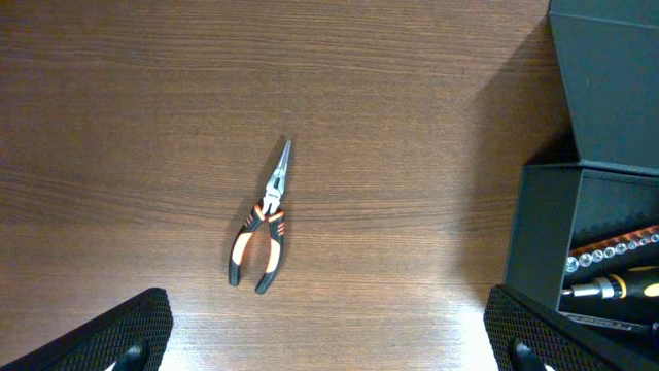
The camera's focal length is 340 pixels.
Tool tip moves 10 cm along its heading. Still short of the yellow-and-black screwdriver afterwards? Answer: yep
What is the lateral distance, with direction, from the gripper tips to the yellow-and-black screwdriver? Answer: right 32.4 cm
